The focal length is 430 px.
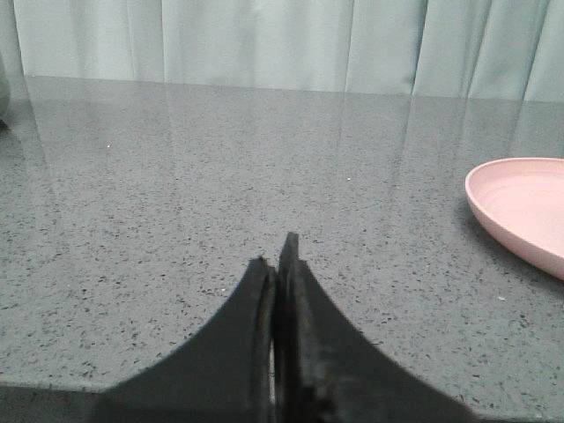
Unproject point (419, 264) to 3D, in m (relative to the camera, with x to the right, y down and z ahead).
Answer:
(0.087, 0.046, 0.276)

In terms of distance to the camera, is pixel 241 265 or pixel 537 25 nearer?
pixel 241 265

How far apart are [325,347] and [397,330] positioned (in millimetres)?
161

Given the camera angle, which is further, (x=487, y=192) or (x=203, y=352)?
(x=487, y=192)

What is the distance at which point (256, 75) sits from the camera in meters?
0.758

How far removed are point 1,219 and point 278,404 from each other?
11.49 inches

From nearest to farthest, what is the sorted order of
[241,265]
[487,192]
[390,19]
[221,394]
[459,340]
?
[221,394]
[459,340]
[241,265]
[487,192]
[390,19]

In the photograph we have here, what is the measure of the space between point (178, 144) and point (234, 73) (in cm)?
32.6

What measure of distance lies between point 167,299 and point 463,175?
0.309m

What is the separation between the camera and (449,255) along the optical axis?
288 millimetres

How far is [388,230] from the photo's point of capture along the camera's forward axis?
314mm

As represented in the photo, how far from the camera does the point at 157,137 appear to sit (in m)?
0.491

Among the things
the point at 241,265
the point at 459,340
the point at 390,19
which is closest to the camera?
the point at 459,340

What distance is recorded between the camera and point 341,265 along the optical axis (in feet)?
0.892

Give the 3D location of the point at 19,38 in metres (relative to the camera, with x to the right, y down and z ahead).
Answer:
(-0.456, -0.267, 0.756)

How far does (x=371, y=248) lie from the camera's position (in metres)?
0.291

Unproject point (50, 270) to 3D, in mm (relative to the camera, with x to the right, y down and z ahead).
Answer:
(-137, 46, 257)

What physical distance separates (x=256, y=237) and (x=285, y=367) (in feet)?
0.685

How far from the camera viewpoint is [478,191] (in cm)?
35.1

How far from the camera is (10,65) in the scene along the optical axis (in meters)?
0.776

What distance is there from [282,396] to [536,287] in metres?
0.225

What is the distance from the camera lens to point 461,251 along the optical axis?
292mm
